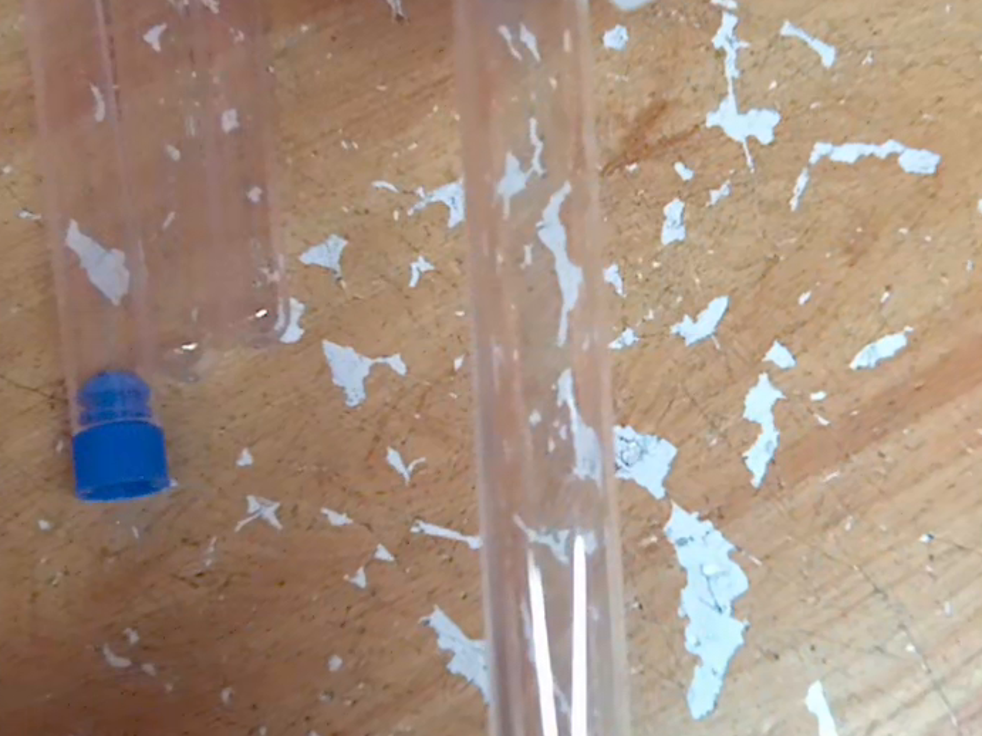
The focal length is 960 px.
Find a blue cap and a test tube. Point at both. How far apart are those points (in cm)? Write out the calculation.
Blue cap: at (120, 462), depth ≈ 17.4 cm
Test tube: at (91, 195), depth ≈ 19.2 cm
Gap across the image ≈ 5.1 cm
Depth gap = 19.2 − 17.4 = 1.8 cm
Distance = √(gap across the image² + depth gap²) = √(5.1² + 1.8²) = 5.4 cm
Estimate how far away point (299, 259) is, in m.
0.200
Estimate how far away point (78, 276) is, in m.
0.188
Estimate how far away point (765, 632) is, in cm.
19.6
